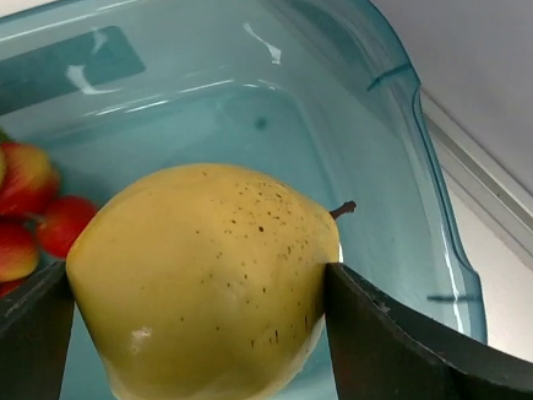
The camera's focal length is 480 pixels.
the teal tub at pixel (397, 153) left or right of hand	right
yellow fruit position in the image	(207, 282)
